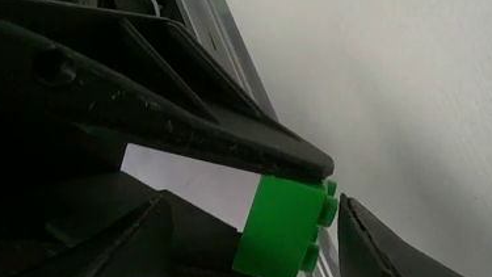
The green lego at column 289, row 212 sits 0.4 inches from the gripper's fingertips.
